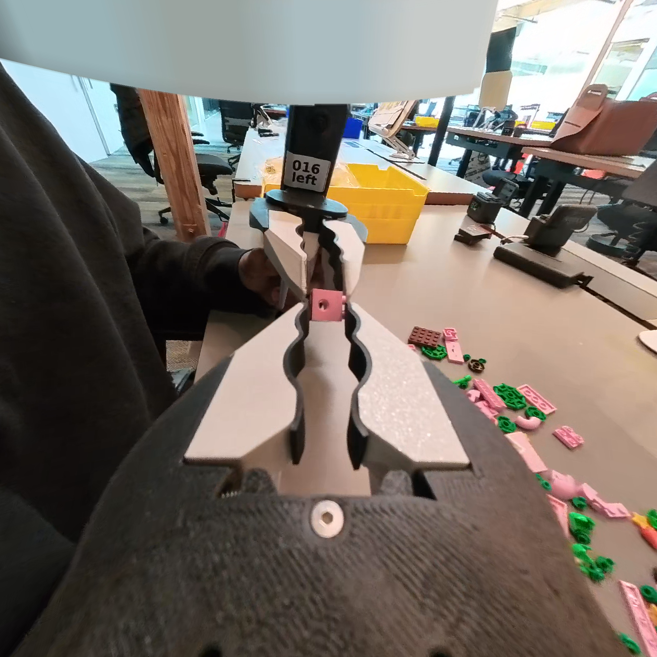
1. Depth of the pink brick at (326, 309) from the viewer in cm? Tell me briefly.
From the lens, the pink brick at (326, 309) is about 14.3 cm away.
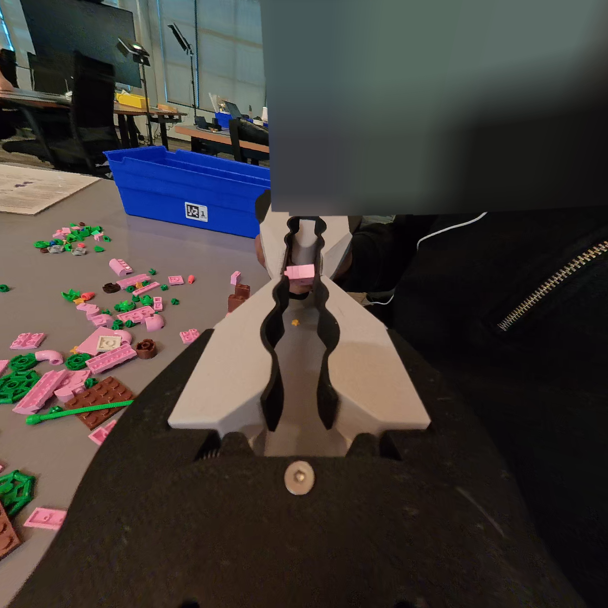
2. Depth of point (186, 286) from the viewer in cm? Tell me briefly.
From the lens, point (186, 286) is about 33.6 cm away.
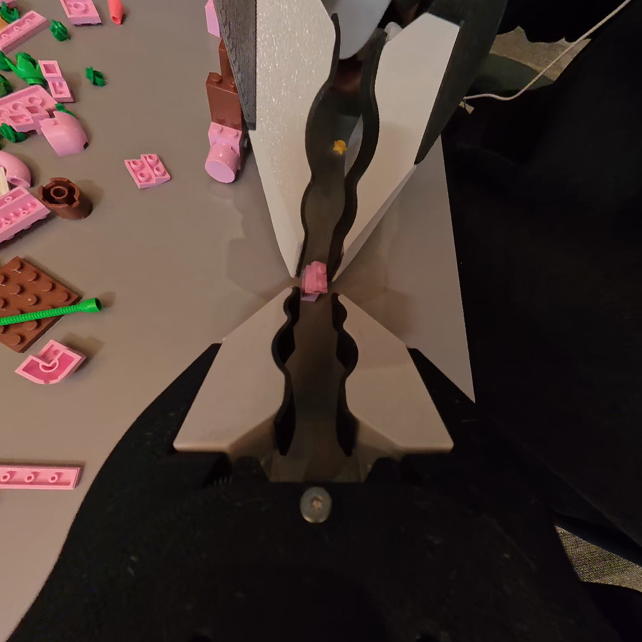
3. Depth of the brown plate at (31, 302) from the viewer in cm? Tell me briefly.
From the lens, the brown plate at (31, 302) is about 11.9 cm away.
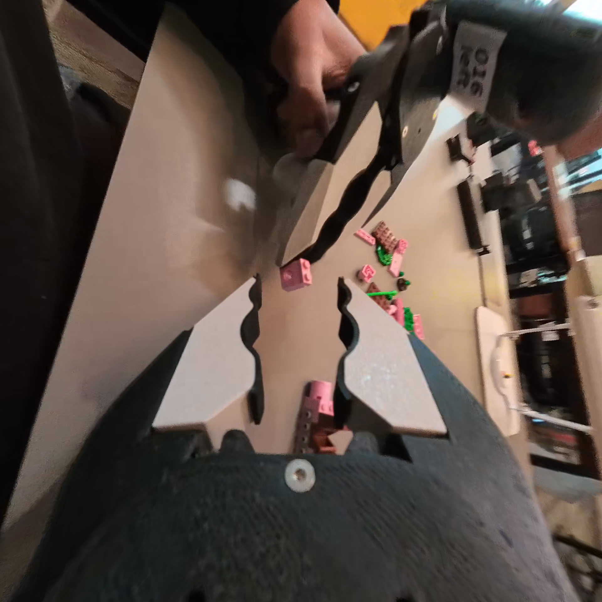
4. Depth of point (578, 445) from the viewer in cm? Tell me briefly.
From the lens, point (578, 445) is about 127.7 cm away.
